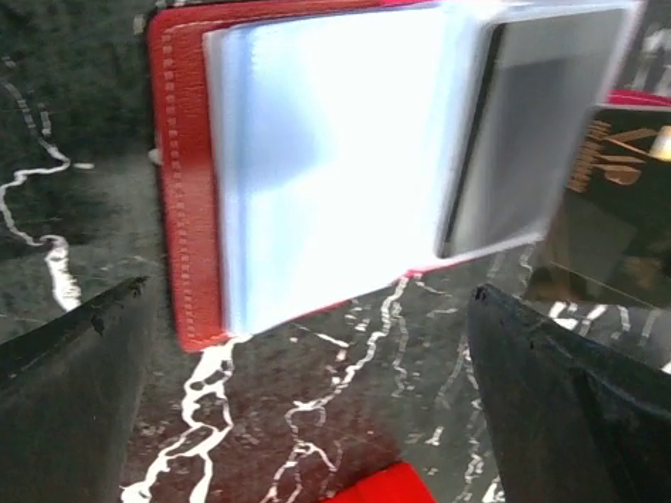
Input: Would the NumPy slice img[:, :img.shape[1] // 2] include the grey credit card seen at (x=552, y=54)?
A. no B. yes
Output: A.
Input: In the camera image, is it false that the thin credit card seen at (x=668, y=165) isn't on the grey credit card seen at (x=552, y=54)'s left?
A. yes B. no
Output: B.
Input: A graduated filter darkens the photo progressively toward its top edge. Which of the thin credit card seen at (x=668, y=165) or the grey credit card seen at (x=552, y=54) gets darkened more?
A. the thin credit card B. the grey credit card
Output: B.
